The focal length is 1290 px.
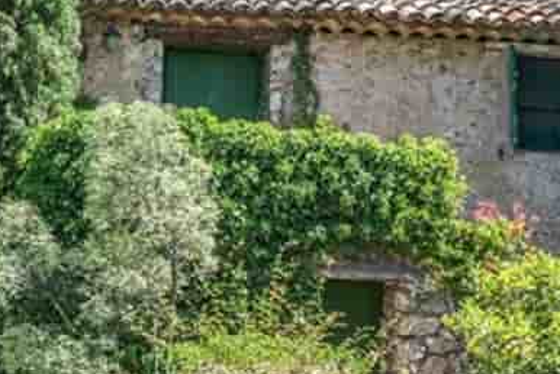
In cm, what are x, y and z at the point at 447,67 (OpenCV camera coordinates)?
(199, -142, 1539)

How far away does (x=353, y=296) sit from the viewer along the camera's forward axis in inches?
555

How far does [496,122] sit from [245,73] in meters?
3.05

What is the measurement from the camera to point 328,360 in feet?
35.7

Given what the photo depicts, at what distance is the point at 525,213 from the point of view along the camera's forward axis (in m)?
15.2

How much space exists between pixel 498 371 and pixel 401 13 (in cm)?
479

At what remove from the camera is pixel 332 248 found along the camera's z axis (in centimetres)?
1346

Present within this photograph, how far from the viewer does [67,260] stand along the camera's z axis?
11099 mm

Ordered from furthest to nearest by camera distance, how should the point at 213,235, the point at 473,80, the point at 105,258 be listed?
the point at 473,80, the point at 213,235, the point at 105,258

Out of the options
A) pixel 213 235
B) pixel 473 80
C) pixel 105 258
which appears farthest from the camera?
pixel 473 80

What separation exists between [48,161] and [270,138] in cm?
228

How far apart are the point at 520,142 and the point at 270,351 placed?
5.97 metres

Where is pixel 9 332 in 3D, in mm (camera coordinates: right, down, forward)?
(-2260, 1218, 10780)

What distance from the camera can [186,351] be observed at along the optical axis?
36.8 ft

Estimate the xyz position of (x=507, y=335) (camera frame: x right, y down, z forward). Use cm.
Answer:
(195, 128, 1123)

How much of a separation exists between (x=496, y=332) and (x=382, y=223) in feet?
7.88

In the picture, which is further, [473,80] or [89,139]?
[473,80]

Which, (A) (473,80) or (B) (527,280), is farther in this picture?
(A) (473,80)

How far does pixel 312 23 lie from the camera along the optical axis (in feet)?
48.5

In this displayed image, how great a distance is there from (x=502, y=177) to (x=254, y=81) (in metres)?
3.14

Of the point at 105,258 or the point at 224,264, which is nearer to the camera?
the point at 105,258

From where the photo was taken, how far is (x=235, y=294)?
42.8 feet

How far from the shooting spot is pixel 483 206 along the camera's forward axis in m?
14.0
